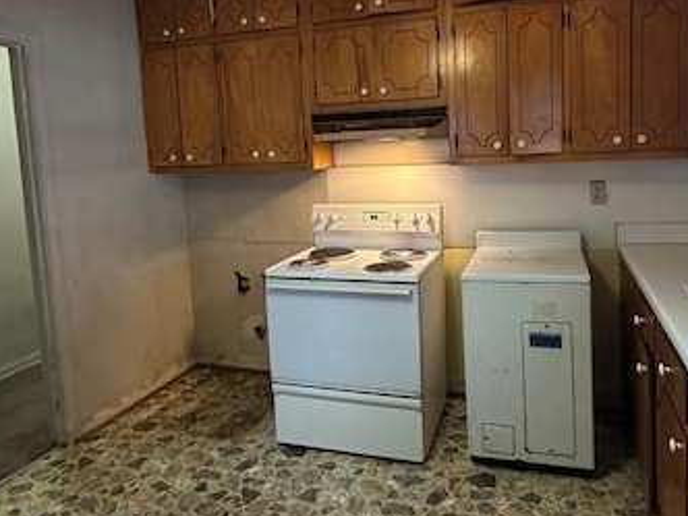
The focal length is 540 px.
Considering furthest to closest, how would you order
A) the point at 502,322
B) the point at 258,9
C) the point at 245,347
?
the point at 245,347
the point at 258,9
the point at 502,322

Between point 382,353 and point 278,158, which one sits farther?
point 278,158

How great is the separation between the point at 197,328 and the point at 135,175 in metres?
1.17

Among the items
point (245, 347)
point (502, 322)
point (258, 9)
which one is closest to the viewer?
point (502, 322)

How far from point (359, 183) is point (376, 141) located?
28cm

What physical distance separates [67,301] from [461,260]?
2113 mm

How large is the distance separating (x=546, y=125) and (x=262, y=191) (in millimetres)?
1823

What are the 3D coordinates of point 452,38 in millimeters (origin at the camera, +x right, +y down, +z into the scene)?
(549, -1100, 2533)

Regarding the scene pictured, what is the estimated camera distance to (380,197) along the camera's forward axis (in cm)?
316

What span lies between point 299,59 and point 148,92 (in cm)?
104

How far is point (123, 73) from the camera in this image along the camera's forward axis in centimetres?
318

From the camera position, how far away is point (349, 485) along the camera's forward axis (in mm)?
2532

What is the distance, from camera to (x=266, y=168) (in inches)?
122

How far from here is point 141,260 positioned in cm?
342

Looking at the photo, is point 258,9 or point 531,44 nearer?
point 531,44

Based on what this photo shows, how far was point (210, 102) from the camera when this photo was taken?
313 centimetres

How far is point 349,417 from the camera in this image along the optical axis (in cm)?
271

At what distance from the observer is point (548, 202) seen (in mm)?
2839

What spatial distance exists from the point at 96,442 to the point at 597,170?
2.99 metres

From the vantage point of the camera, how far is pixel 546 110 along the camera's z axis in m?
2.46

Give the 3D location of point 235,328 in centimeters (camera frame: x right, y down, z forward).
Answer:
(-72, 45, 380)

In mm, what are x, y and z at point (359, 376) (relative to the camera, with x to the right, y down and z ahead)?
(89, 542, 2650)

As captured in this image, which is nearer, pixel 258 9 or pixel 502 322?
pixel 502 322
